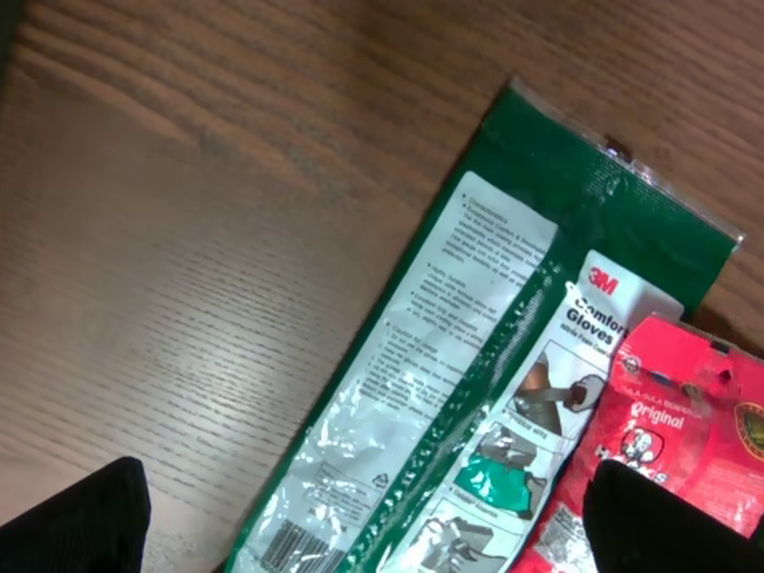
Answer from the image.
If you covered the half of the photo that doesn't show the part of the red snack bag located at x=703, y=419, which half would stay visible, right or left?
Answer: right
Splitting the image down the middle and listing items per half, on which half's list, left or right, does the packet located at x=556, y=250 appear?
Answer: right
